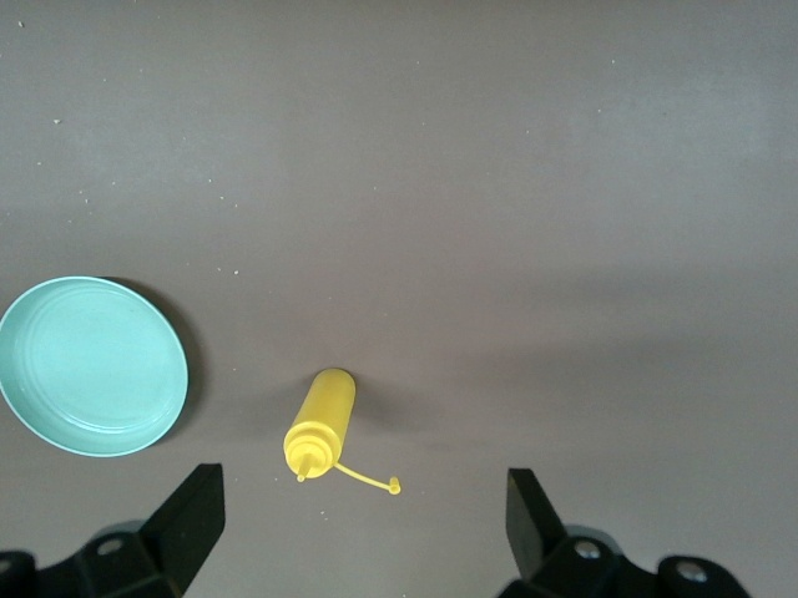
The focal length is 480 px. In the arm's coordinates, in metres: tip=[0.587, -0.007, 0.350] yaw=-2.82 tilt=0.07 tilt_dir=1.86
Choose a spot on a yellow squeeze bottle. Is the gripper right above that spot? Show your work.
Yellow squeeze bottle: pixel (314, 439)
Where the gripper would land: (389, 297)
Gap right in the picture: about -0.058 m
Gap up in the picture: about -0.088 m
Picture right, in the arm's axes = (cos(yaw), sin(yaw)) = (cos(-2.82), sin(-2.82)) = (-0.949, -0.316)
Picture up, in the arm's axes = (-sin(yaw), cos(yaw)) = (0.316, -0.949)
Move = gap right * picture right + gap up * picture up = -0.058 * (-0.949, -0.316) + (-0.088) * (0.316, -0.949) = (0.027, 0.102) m
New position = tip + move = (0.587, -0.007) + (0.027, 0.102) = (0.614, 0.095) m
Distance to move = sqrt(0.027^2 + 0.102^2) = 0.106 m
Lined up (within 0.02 m)? 0.106 >= 0.02, so no
